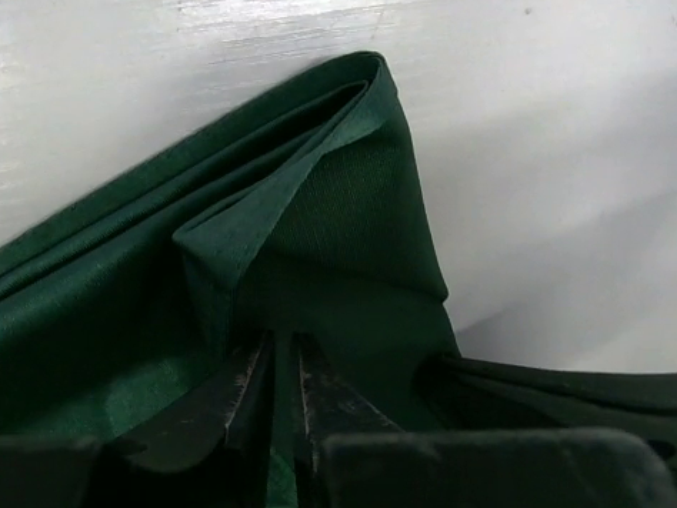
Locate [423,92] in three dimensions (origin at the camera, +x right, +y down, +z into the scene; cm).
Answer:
(2.4, -4.6, 16.5)

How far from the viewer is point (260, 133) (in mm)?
145

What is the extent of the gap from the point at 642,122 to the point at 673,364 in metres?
0.132

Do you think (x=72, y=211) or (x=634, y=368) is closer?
(x=72, y=211)

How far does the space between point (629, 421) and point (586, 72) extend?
0.362 ft

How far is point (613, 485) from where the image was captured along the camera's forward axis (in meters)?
0.033

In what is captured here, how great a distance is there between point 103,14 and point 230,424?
96mm

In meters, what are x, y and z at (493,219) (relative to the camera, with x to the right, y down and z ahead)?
(0.052, -0.012, 0.193)

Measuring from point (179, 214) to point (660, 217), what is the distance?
191 millimetres

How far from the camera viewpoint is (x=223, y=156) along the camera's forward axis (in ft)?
0.468

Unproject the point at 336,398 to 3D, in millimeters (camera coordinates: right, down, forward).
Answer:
(0, 25, 94)

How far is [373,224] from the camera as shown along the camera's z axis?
0.162 meters

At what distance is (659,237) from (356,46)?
0.158 meters

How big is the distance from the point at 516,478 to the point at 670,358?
0.928 ft

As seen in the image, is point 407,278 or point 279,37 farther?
point 407,278

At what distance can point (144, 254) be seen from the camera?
0.138 m

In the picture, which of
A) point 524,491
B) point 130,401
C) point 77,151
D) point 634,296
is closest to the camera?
point 524,491

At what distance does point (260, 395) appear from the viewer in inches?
3.95

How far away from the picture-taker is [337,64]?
14.9 centimetres

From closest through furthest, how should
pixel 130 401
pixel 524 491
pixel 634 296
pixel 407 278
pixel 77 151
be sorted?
pixel 524 491
pixel 77 151
pixel 130 401
pixel 407 278
pixel 634 296

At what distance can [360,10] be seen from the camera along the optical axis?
148mm

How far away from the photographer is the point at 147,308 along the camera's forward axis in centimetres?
14.7

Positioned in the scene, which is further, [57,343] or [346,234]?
[346,234]
